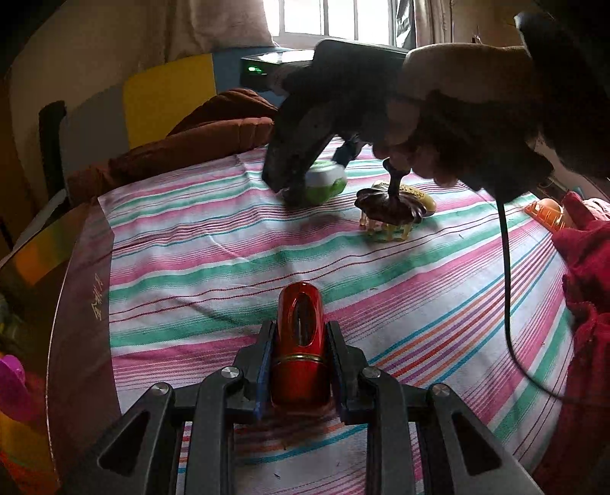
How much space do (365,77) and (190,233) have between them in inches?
7.58

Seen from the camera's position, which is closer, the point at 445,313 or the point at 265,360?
the point at 265,360

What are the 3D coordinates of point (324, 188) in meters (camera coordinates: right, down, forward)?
(0.024, -0.076, 0.220)

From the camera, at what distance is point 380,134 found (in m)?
0.121

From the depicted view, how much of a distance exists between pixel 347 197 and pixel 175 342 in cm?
22.4

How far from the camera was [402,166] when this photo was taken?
0.131 meters

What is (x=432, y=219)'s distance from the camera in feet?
0.727

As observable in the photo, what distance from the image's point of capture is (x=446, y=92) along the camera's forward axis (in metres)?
0.075

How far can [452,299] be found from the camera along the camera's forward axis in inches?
5.57

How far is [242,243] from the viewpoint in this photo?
193 mm

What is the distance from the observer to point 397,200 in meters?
0.180

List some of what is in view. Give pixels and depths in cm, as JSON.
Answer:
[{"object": "brown quilt", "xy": [198, 141], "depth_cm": 34.1}]

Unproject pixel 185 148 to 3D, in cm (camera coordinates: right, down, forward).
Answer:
(-20.0, -20.6, 34.0)

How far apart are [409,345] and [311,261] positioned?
9.2 centimetres

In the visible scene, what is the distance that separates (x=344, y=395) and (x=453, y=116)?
0.447 feet

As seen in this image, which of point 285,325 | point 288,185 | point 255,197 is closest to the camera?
point 285,325

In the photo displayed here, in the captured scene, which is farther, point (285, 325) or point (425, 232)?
point (425, 232)

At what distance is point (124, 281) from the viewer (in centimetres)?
15.5
